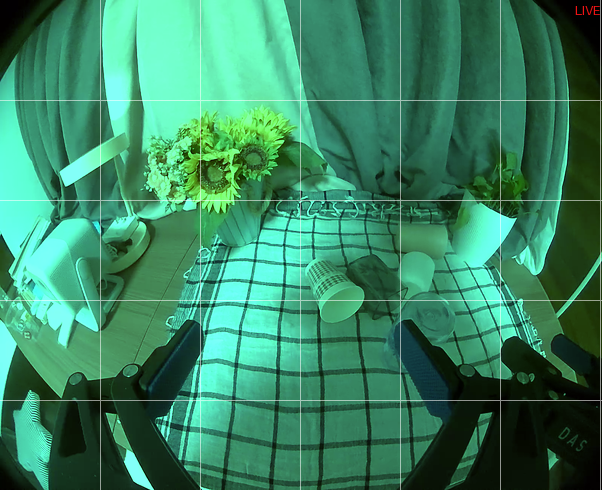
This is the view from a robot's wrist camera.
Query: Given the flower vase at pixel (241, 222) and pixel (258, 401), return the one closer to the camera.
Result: Pixel (258, 401)
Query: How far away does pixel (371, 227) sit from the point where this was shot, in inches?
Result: 20.5 inches
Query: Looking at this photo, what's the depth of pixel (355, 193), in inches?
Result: 22.0 inches
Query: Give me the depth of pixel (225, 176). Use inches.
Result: 11.6 inches
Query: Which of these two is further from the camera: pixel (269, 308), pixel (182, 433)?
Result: Pixel (269, 308)
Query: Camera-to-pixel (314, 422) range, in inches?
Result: 9.3 inches
